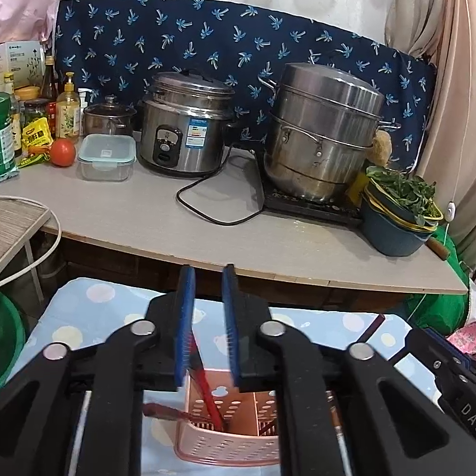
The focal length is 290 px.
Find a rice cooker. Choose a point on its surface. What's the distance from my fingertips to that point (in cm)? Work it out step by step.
Where the fingertips would meet: pixel (208, 272), depth ≈ 13.1 cm
Rice cooker: pixel (184, 127), depth ≈ 70.7 cm
Forward = object depth − fingertip depth = 70.7 − 13.1 = 57.6 cm
Right of the fingertips ≈ -6.0 cm
Down from the fingertips ≈ -20.9 cm
Straight-line distance = √(forward² + right² + down²) = √(57.6² + (-6.0)² + (-20.9)²) = 61.6 cm
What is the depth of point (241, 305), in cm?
8.9
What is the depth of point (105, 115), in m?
0.854
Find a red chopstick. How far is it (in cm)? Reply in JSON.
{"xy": [208, 399], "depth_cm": 20.9}
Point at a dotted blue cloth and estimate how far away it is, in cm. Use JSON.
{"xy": [95, 309], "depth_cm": 41.0}
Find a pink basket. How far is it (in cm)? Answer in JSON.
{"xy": [231, 437], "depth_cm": 16.5}
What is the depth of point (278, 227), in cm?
65.9
